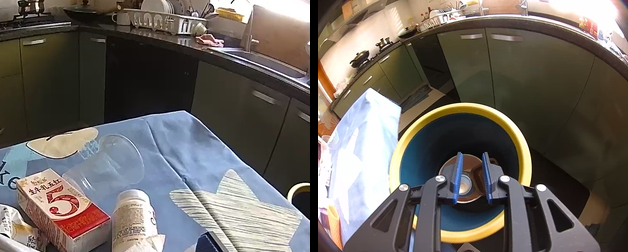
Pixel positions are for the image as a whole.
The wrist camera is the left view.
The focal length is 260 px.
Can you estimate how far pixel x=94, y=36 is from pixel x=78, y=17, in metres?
Roughly 0.344 metres.
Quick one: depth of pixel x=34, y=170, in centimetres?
Roughly 32.7 centimetres.
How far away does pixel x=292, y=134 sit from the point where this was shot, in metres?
Roughly 0.827 metres.
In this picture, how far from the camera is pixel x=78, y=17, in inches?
Roughly 64.4 inches.
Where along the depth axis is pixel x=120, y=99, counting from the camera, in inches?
Roughly 56.9 inches.
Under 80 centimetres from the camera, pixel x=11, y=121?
No.
